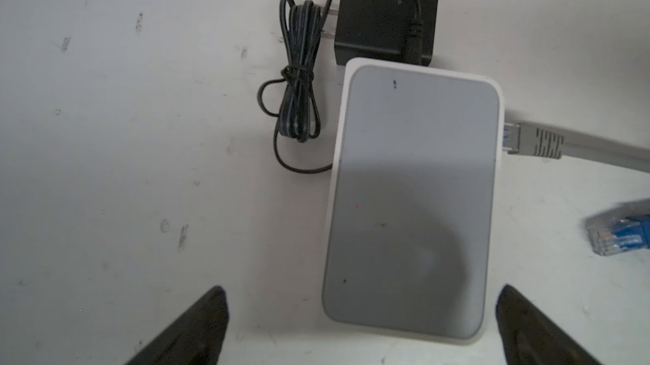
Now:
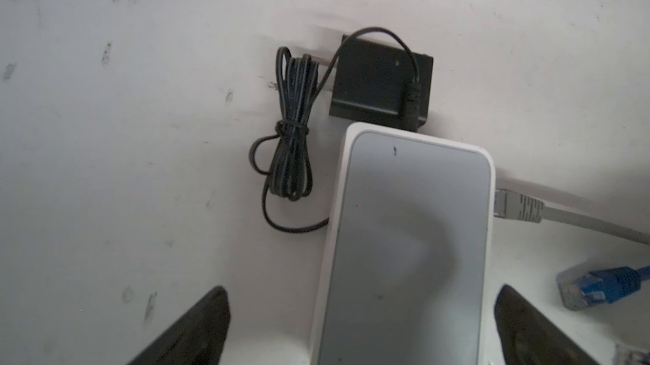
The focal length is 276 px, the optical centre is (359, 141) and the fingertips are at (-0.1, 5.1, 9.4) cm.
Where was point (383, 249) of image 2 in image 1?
[384, 180]
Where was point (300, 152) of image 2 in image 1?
[306, 95]
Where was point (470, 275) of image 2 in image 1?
[476, 208]
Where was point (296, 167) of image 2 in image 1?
[302, 109]
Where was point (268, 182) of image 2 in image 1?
[277, 125]
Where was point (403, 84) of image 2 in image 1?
[406, 22]
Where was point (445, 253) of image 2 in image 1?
[449, 184]
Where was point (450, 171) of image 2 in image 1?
[453, 102]
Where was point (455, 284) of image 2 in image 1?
[460, 217]
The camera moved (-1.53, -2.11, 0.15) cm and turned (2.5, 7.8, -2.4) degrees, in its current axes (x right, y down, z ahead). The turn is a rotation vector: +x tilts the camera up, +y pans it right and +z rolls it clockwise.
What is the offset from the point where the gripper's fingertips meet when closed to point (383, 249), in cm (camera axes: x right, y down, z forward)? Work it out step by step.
Same point in image 1: (384, 180)
Lens distortion: small
With the camera's turn undone = (384, 180) rotated by (-2.5, -7.8, 2.4) degrees = (344, 192)
Shift in y = 192 - 249 = -57 px
Pixels from centre = 192 - 141 = 51 px
Depth = (focal length * move down - pixels from centre * move ahead) / shift = (276 * (-2.11) - 51 * 0.15) / (-57) = (-582.36 - 7.65) / (-57) = -590.01 / (-57) = 10.4 cm
Right of the camera ≈ 0.9 cm
Down from the camera ≈ 3.8 cm
From the fingertips = (right, down, depth) - fingertips = (0.9, 3.8, 10.4) - (-0.1, 5.1, 9.4) = (1.0, -1.3, 1.0) cm
Is that point where the fingertips would close? maybe
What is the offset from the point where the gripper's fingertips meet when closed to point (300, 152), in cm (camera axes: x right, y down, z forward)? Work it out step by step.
Same point in image 1: (306, 95)
Lens distortion: small
With the camera's turn undone = (306, 95) rotated by (-2.5, -7.8, 2.4) degrees = (268, 103)
Shift in y = 103 - 152 = -49 px
Pixels from centre = 103 - 141 = -38 px
Depth = (focal length * move down - pixels from centre * move ahead) / shift = (276 * (-2.11) - (-38) * 0.15) / (-49) = (-582.36 - (-5.7)) / (-49) = -576.66 / (-49) = 11.8 cm
Right of the camera = (x - centre x) * depth / focal length = (300 - 359) * 11.8 / 276 = -2.5 cm
Down from the camera = (y - centre y) * depth / focal length = (152 - 141) * 11.8 / 276 = 0.5 cm
From the fingertips = (right, down, depth) - fingertips = (-2.5, 0.5, 11.8) - (-0.1, 5.1, 9.4) = (-2.4, -4.6, 2.4) cm
Is that point where the fingertips would close? no
